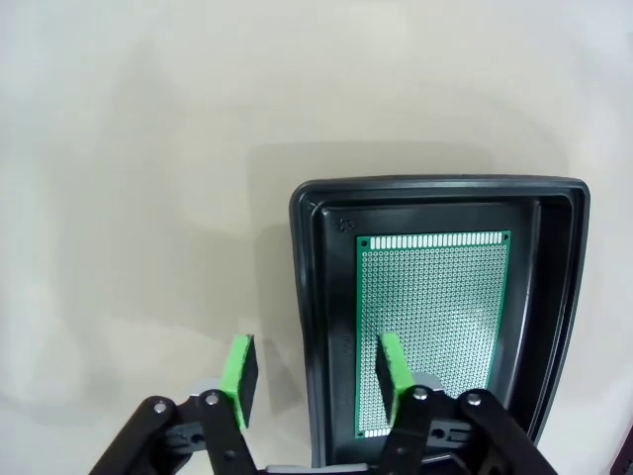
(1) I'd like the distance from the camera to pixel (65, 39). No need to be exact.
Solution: 132 millimeters
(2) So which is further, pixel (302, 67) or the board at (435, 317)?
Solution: The board at (435, 317)
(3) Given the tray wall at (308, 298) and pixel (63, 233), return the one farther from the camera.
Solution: Pixel (63, 233)
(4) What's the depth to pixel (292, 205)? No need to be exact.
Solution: 126 millimeters
